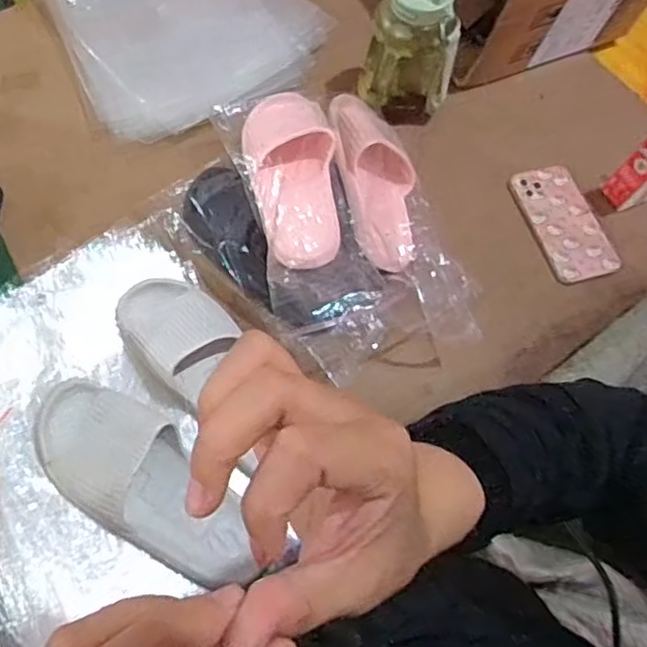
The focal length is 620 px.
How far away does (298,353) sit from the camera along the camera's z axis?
0.742 meters

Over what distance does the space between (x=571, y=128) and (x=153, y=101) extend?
22.80 inches

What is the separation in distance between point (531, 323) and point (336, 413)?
64.4 cm

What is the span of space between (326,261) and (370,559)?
0.486 metres

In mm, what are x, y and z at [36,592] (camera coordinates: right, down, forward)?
(-277, 258, 585)

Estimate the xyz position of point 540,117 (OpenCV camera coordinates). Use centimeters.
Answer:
(29.0, -28.7, 90.1)

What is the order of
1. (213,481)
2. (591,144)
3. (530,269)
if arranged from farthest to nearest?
(591,144) → (530,269) → (213,481)

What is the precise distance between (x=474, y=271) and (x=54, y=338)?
0.522 meters

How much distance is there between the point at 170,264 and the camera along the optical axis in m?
0.735

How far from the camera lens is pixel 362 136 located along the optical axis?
753 mm

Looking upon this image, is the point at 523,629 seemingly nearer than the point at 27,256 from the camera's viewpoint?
Yes

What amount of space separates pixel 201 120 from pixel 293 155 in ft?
0.625

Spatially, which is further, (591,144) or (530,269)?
(591,144)

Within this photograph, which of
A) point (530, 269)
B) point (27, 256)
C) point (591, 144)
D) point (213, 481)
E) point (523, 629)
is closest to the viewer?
point (213, 481)

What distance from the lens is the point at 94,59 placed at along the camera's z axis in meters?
0.827

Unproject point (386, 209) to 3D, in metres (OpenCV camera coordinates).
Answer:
(0.070, -0.136, 0.747)

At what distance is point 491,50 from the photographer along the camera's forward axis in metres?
0.832

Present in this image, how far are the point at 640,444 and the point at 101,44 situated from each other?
0.822 metres

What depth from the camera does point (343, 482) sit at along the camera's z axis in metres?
0.199

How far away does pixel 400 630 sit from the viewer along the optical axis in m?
0.405

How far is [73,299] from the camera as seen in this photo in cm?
70.4

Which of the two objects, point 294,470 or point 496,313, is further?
point 496,313

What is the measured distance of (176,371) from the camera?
65.7 cm
